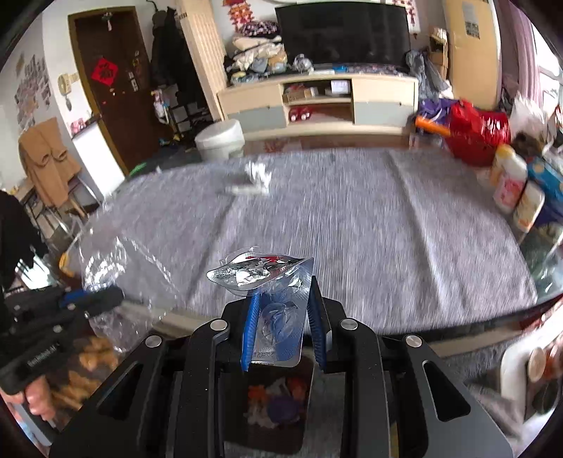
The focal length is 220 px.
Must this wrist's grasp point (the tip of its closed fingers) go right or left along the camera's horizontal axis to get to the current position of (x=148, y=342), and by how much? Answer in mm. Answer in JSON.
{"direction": "left", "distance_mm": 52}

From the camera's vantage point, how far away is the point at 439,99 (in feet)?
3.508

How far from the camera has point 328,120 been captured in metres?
1.471

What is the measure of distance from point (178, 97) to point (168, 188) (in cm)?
189.8

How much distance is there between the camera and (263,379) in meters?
0.467

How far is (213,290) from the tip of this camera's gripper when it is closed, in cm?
17.2

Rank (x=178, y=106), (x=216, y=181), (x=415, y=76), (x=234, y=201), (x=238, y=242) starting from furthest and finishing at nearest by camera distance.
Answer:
(x=178, y=106) → (x=415, y=76) → (x=216, y=181) → (x=234, y=201) → (x=238, y=242)

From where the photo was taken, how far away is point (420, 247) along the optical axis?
0.830ft

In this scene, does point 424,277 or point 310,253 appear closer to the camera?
point 424,277

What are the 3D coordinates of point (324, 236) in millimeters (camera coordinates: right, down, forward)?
(62, 6, 303)

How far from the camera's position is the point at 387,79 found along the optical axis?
1.066 metres

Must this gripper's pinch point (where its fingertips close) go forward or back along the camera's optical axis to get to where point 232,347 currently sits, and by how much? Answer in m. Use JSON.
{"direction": "back", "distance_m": 0.057}

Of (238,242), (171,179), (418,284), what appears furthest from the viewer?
(171,179)

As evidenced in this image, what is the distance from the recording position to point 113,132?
148.9 cm

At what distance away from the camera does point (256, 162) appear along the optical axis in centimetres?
49.8

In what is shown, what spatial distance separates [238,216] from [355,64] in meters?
1.801

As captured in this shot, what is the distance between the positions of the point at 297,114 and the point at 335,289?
5.351 ft

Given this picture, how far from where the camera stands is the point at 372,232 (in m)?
0.290

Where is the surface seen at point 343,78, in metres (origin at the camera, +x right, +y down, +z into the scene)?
(0.434, -1.056, 1.175)

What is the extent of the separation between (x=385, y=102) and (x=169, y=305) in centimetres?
163.7

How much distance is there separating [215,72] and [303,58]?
0.710 m

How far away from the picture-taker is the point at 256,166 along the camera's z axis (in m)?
0.396

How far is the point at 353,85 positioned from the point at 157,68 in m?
1.763

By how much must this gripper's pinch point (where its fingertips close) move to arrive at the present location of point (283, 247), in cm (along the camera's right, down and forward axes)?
(0.2, -1.4, 17.2)

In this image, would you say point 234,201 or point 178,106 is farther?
point 178,106

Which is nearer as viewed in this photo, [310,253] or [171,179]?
[310,253]

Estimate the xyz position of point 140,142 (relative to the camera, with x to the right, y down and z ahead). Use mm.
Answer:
(-1591, -1006, 1922)
